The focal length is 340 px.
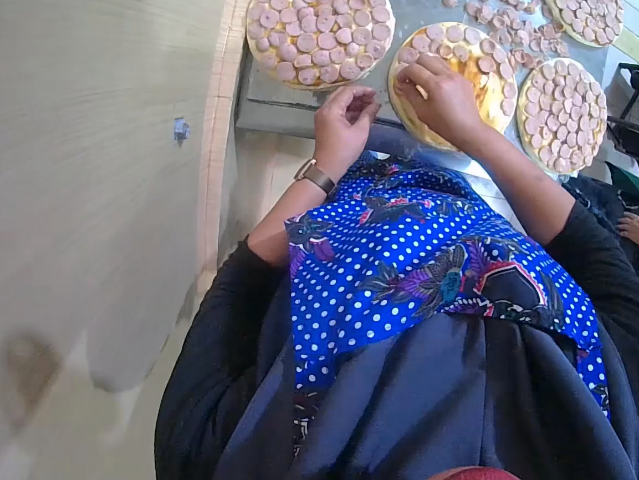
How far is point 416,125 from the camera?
459 mm

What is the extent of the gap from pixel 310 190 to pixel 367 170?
12.8cm

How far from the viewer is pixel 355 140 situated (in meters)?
0.420

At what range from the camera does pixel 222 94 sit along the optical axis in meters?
0.463

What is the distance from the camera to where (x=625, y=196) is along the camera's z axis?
773mm

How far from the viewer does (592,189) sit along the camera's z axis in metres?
0.885

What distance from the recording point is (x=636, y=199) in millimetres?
735

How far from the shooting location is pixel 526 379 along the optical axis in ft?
0.521

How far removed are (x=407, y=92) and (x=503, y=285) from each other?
0.314 m

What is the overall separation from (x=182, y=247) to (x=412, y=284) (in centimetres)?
37.1

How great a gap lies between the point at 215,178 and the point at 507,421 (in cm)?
50.4

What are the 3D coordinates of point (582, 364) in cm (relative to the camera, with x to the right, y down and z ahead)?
(16.2, 7.9, 15.5)

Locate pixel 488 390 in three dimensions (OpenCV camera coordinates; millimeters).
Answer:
(99, 90, 170)

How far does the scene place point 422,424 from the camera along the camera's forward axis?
161 millimetres

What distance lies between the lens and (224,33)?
0.416m

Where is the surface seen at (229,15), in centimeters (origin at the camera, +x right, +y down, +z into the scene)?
(-13.8, -31.9, 40.0)

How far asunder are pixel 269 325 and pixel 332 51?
0.367 metres
